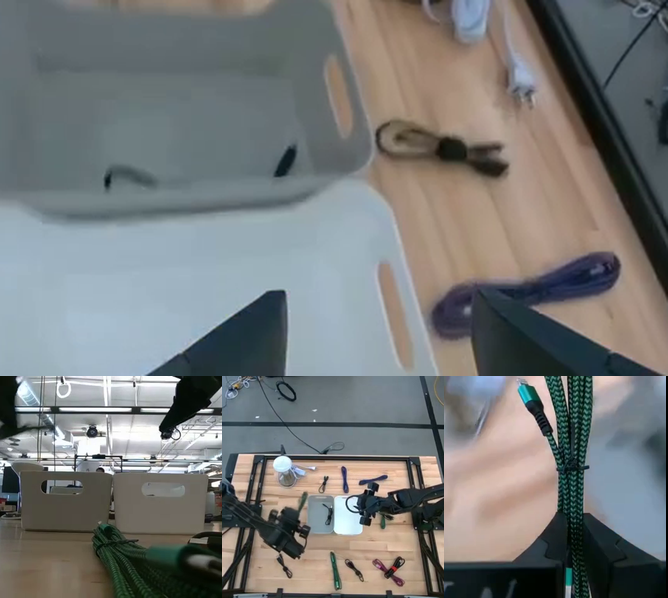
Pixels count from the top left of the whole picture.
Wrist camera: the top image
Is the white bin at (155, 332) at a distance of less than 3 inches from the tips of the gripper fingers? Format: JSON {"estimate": false}
